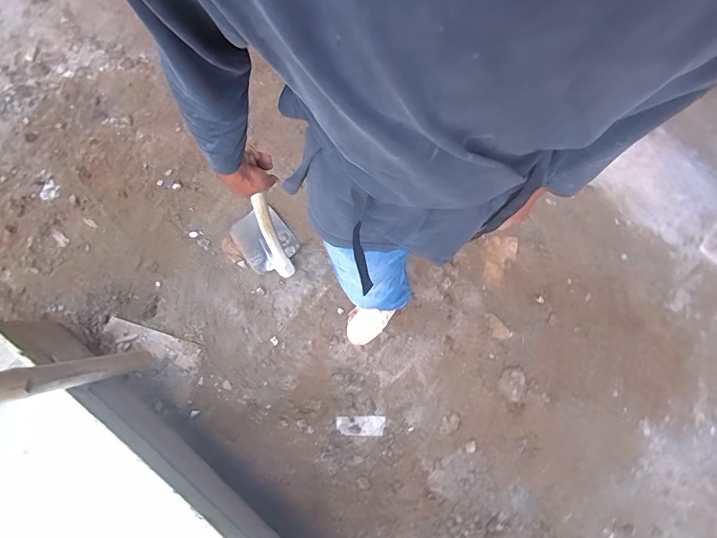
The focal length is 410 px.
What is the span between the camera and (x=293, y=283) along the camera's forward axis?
129.8cm

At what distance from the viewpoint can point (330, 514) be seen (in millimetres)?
1176

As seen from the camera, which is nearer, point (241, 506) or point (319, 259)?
point (241, 506)

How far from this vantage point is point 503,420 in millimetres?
1296

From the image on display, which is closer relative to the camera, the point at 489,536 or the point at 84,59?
the point at 489,536

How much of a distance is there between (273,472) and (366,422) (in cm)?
30.7

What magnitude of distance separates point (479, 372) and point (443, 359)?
4.83 inches

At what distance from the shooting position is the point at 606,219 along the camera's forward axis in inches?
57.15

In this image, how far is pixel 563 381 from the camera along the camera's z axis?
1330 millimetres

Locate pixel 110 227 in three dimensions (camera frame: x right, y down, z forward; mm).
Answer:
(-778, -129, 1272)

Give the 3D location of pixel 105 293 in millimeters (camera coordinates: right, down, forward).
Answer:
(-773, 75, 1239)

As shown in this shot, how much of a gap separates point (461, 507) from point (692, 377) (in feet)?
2.97

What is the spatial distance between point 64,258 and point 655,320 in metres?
1.94

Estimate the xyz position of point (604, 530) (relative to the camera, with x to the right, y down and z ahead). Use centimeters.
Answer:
(76.7, 81.5, 126.4)

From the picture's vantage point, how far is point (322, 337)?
1.29 m

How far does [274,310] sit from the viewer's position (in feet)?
4.18

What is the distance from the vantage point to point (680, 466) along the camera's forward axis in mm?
1311

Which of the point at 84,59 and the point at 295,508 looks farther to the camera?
the point at 84,59

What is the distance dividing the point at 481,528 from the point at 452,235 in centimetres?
111.2

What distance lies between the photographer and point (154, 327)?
123.3 centimetres

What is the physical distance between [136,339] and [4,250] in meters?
0.49
